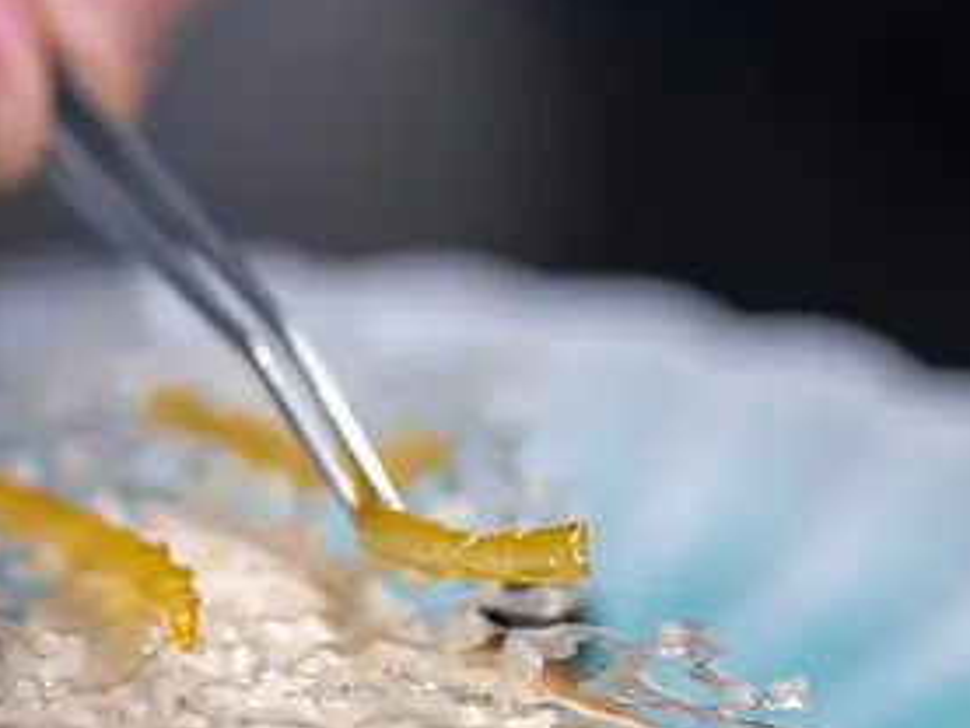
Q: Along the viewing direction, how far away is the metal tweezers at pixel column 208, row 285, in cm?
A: About 40.2 cm.
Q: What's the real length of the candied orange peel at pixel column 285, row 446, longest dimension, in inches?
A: Roughly 1.0 in at its longest.
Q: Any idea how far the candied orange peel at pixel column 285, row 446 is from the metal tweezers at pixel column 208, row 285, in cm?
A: 1.7 cm
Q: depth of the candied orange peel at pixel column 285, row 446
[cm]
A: The depth is 39.3 cm.
